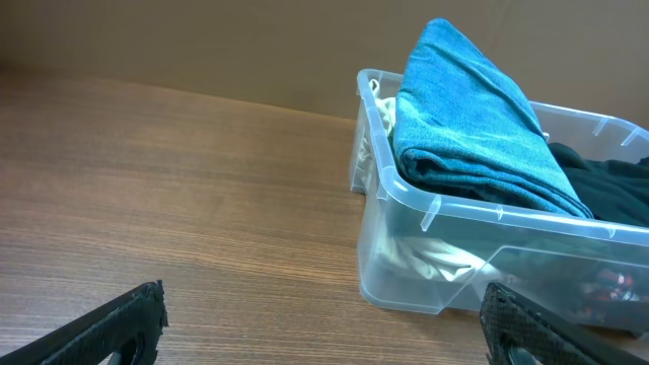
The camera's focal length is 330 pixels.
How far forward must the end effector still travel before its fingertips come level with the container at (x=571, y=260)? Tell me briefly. 0.123 metres ahead.
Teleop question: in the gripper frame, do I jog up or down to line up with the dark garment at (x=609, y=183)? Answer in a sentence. Move the gripper down.
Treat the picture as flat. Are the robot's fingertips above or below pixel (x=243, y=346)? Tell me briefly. In the picture, the robot's fingertips are above pixel (x=243, y=346).
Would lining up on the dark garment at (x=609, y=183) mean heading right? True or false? True
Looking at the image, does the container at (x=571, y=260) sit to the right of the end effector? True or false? True
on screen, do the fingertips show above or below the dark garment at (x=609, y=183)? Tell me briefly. In the picture, the fingertips are below the dark garment at (x=609, y=183).
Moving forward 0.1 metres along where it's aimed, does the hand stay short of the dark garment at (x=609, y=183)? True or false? True
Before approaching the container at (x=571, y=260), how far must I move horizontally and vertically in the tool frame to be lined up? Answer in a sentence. You'd move 0.184 metres right and 0.086 metres down.
